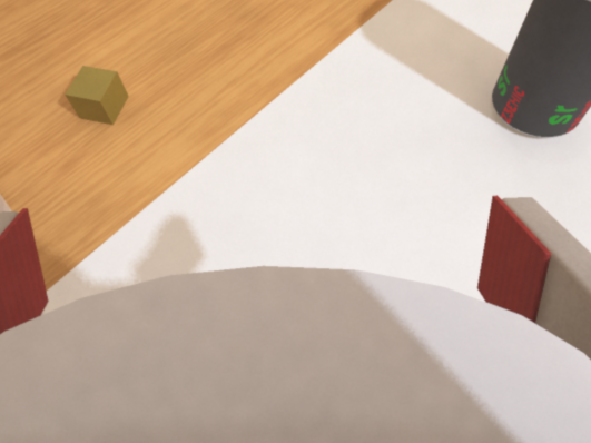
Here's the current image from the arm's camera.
Q1. Sideways adjustment for the cube? (Unit: centimeters) Return JSON. Use signs: + is right.
A1. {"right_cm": -10.2}

Q2. Please give the horizontal and the vertical move that line up the jaws with the can. (Unit: centimeters) Return JSON. Positive means right and down.
A2. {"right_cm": 14.9, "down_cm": -3.2}

Q3. Is the gripper currently to the right of the surface at <372, 98>, so that it must move left? Return JSON.
A3. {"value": false}

Q4. How far do the arm's fingertips sit from the surface at <387, 78>? (Unit: centimeters) Return JSON.
A4. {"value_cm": 26.0}

Q5. what depth is the cube at
(Unit: centimeters) Return JSON.
A5. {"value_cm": 32.7}

Q6. gripper to the surface at <345, 189>: go left or go right? Return JSON.
A6. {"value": "right"}

